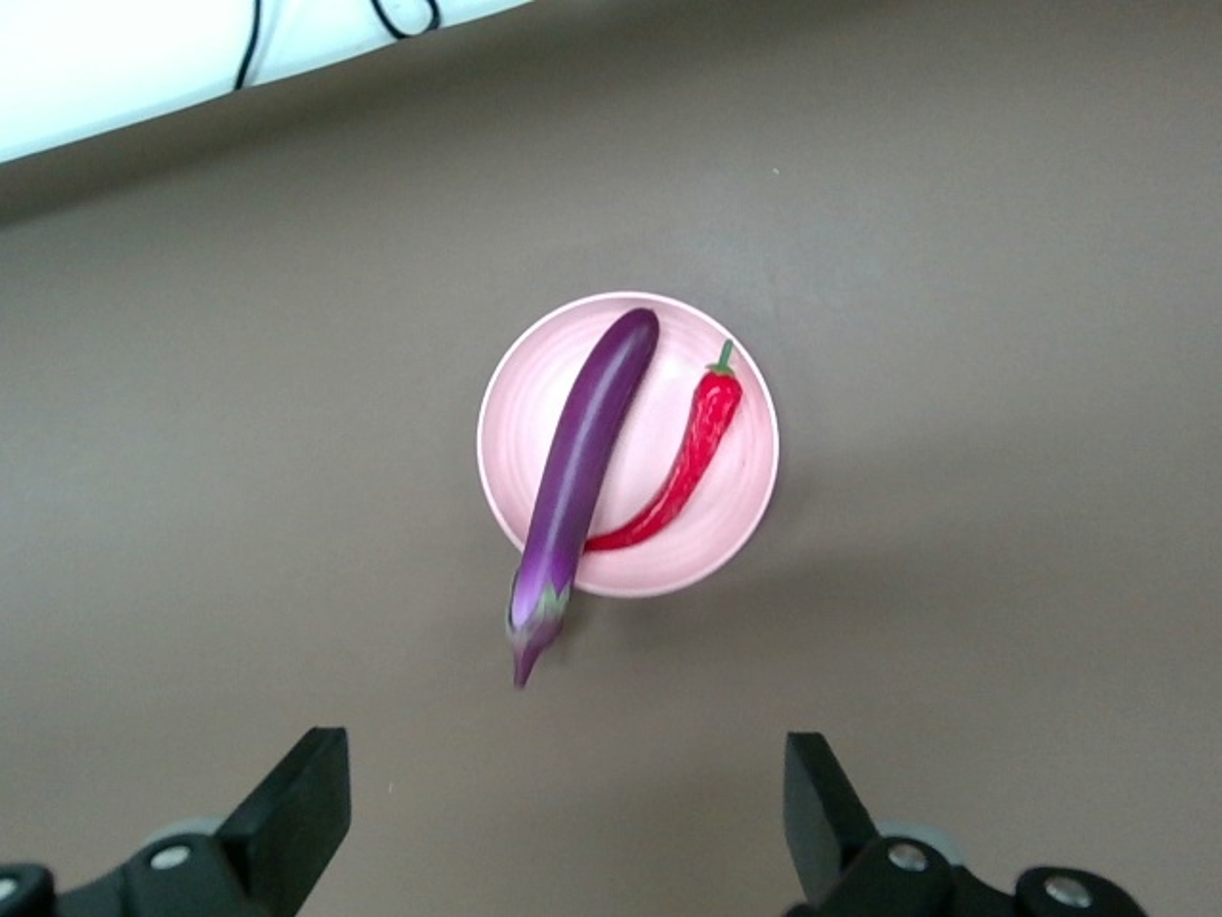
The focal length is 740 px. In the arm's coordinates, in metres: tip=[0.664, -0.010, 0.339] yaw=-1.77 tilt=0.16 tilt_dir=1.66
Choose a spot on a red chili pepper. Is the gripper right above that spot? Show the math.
Red chili pepper: at (684, 469)
Where the gripper would land: (677, 495)
Gap right in the picture ~ 0.006 m
Gap up in the picture ~ 0.017 m
Picture right, in the arm's axes = (cos(yaw), sin(yaw)) = (cos(-1.77), sin(-1.77)) = (-0.198, -0.980)
Picture up, in the arm's axes = (-sin(yaw), cos(yaw)) = (0.980, -0.198)
Move = gap right * picture right + gap up * picture up = 0.006 * (-0.198, -0.980) + 0.017 * (0.980, -0.198) = (0.015, -0.009) m
Goal = tip + move = (0.664, -0.010) + (0.015, -0.009) = (0.679, -0.019) m
Length of the move = sqrt(0.015**2 + (-0.009)**2) = 0.017 m
Lined up (within 0.02 m)? 0.017 < 0.02, so yes
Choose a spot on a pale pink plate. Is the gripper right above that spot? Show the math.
Pale pink plate: at (508, 411)
Where the gripper would land: (677, 495)
Gap right in the picture ~ -0.112 m
Gap up in the picture ~ 0.055 m
Picture right, in the arm's axes = (cos(yaw), sin(yaw)) = (cos(-1.77), sin(-1.77)) = (-0.198, -0.980)
Picture up, in the arm's axes = (-sin(yaw), cos(yaw)) = (0.980, -0.198)
Move = gap right * picture right + gap up * picture up = -0.112 * (-0.198, -0.980) + 0.055 * (0.980, -0.198) = (0.076, 0.099) m
Goal = tip + move = (0.664, -0.010) + (0.076, 0.099) = (0.740, 0.089) m
Length of the move = sqrt(0.076**2 + 0.099**2) = 0.125 m
Lined up (within 0.02 m)? 0.125 >= 0.02, so no
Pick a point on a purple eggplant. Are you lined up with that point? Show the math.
Purple eggplant: at (583, 461)
Where the gripper would land: (677, 495)
Gap right in the picture ~ -0.056 m
Gap up in the picture ~ 0.025 m
Picture right, in the arm's axes = (cos(yaw), sin(yaw)) = (cos(-1.77), sin(-1.77)) = (-0.198, -0.980)
Picture up, in the arm's axes = (-sin(yaw), cos(yaw)) = (0.980, -0.198)
Move = gap right * picture right + gap up * picture up = -0.056 * (-0.198, -0.980) + 0.025 * (0.980, -0.198) = (0.036, 0.050) m
Goal = tip + move = (0.664, -0.010) + (0.036, 0.050) = (0.700, 0.040) m
Length of the move = sqrt(0.036**2 + 0.050**2) = 0.062 m
Lined up (within 0.02 m)? 0.062 >= 0.02, so no
